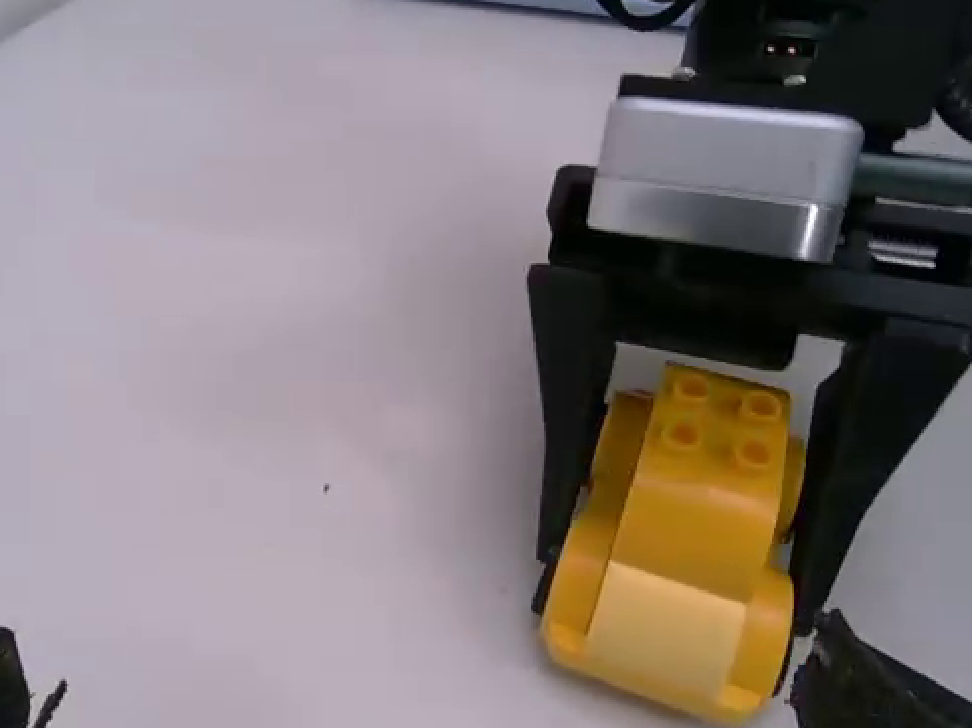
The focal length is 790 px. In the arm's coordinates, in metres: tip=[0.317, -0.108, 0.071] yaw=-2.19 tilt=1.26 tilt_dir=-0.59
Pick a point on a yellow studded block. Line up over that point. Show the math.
Yellow studded block: at (671, 605)
Going straight down, the gripper lands: below the picture
Gap right in the picture: about 0.056 m
Gap up in the picture: about 0.052 m
Picture right, in the arm's axes = (cos(yaw), sin(yaw)) = (cos(-2.19), sin(-2.19)) = (-0.580, -0.814)
Picture up, in the arm's axes = (-sin(yaw), cos(yaw)) = (0.814, -0.580)
Move = gap right * picture right + gap up * picture up = 0.056 * (-0.580, -0.814) + 0.052 * (0.814, -0.580) = (0.010, -0.076) m
New position = tip + move = (0.317, -0.108) + (0.010, -0.076) = (0.327, -0.184) m
Length of the move = sqrt(0.010^2 + (-0.076)^2) = 0.077 m
Lined up already (within 0.02 m)? 0.077 >= 0.02, so no
